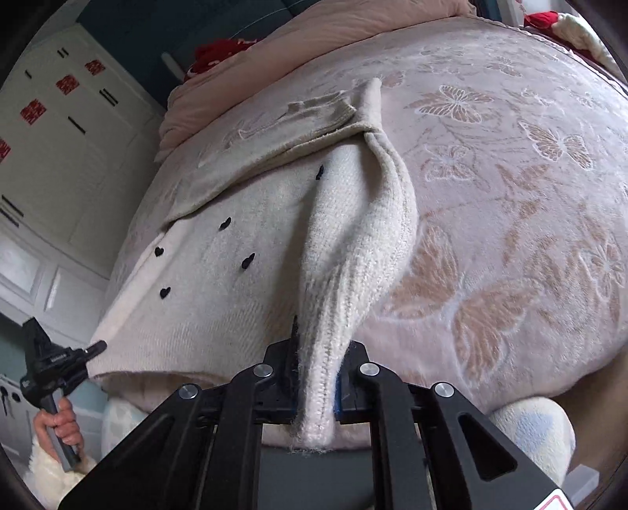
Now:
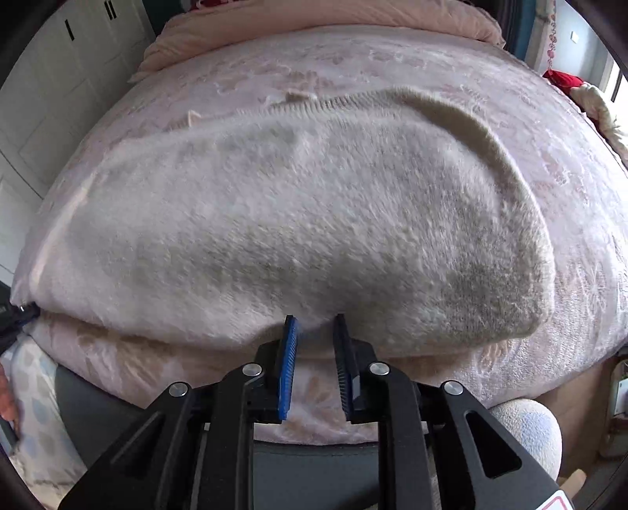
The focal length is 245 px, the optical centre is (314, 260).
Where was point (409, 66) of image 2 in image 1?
[388, 88]
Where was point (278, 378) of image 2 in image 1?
on the gripper
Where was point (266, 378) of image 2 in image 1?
on the gripper
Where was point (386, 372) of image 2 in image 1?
on the gripper
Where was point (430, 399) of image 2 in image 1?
on the gripper
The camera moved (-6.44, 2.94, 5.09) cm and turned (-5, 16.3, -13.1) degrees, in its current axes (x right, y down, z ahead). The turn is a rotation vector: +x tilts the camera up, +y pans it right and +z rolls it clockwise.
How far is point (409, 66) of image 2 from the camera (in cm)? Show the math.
In image 1: (388, 88)
Lens distortion: too large to triangulate
Depth ≈ 31.6 cm
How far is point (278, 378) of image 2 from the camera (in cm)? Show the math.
In image 1: it moves with the camera, so can't triangulate
Depth ≈ 7.2 cm
